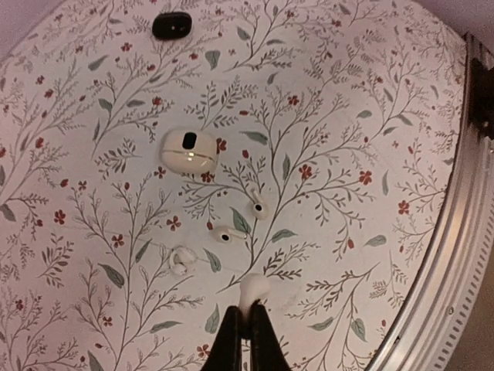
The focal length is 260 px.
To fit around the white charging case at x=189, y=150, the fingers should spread 5.4cm.
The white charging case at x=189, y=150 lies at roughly 24.6cm from the camera.
